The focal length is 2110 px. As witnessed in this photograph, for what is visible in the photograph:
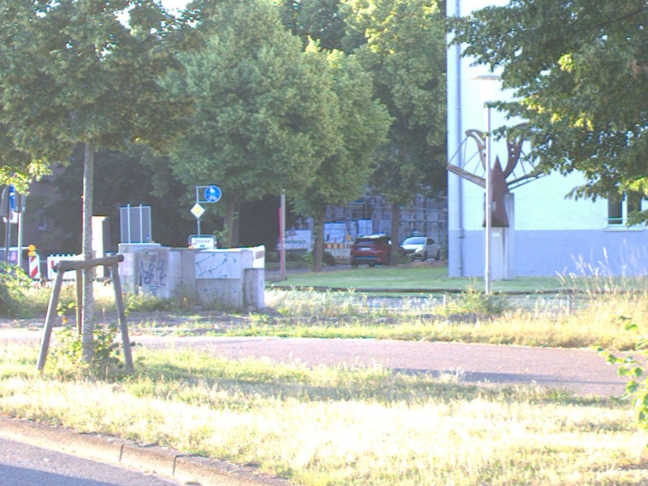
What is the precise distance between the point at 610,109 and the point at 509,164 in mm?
35163

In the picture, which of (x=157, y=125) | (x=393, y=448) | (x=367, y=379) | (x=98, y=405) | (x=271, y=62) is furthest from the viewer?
(x=271, y=62)

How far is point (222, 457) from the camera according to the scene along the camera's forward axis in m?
13.3

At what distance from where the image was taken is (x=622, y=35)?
2457 centimetres

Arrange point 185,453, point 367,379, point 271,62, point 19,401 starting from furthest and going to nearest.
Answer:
point 271,62
point 367,379
point 19,401
point 185,453

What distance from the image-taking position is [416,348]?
24.1 metres

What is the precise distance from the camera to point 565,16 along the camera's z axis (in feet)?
83.5

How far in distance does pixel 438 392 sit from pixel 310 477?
6.02 metres

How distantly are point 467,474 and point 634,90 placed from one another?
541 inches

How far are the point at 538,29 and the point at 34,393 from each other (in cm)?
992

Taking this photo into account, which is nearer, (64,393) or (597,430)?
(597,430)

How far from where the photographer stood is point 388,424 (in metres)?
14.7

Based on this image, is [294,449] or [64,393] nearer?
[294,449]

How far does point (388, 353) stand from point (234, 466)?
10.7m

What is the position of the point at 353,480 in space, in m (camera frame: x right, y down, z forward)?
(0.17, 1.30, 11.63)

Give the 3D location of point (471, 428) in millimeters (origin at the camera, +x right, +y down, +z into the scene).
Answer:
(1009, 1265, 14440)

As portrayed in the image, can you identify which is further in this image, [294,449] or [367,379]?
[367,379]

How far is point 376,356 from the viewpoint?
23.3 m

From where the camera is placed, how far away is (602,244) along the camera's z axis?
203 feet

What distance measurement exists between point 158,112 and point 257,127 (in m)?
56.9

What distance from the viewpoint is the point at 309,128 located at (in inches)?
3027

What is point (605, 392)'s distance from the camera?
57.3 ft

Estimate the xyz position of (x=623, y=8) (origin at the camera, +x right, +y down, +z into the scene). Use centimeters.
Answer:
(363, -282, 2549)
